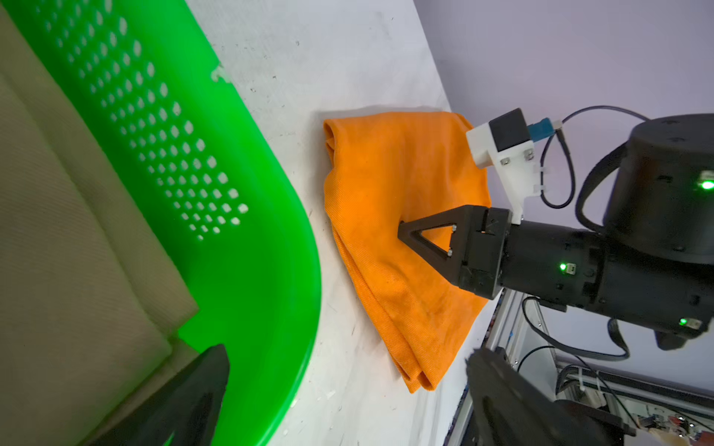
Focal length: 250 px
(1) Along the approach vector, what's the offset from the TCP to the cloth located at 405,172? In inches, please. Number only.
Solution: 8.7
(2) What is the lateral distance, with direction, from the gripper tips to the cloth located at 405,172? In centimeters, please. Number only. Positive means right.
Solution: +6.0
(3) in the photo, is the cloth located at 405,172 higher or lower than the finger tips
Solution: higher
